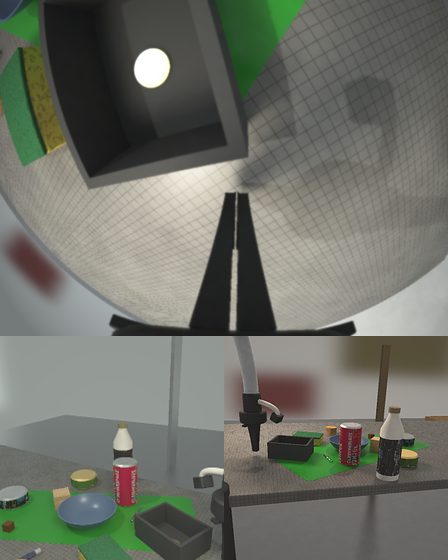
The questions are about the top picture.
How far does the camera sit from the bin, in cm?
10.3 centimeters.
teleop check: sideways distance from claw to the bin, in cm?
For the bin: 8.8 centimeters left.
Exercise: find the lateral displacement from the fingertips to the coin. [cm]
It's 5.3 centimeters left.
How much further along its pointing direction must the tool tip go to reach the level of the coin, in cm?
Close to 1.1 centimeters.
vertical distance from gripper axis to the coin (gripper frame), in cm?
That's 9.0 centimeters up, gripper frame.
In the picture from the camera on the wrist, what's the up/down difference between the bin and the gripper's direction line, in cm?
Just 10.6 centimeters up.
